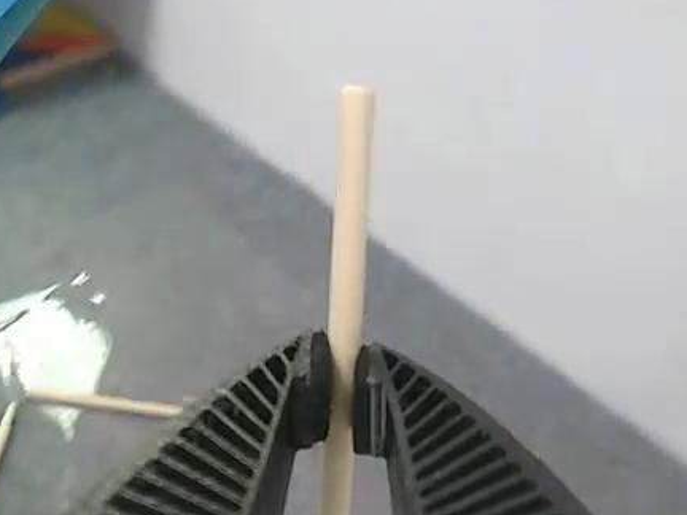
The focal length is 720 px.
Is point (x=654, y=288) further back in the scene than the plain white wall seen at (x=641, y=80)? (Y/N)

Y

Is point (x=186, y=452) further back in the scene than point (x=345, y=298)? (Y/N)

N

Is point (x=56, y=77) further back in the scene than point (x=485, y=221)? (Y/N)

Y

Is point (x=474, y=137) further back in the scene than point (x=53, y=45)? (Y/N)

N

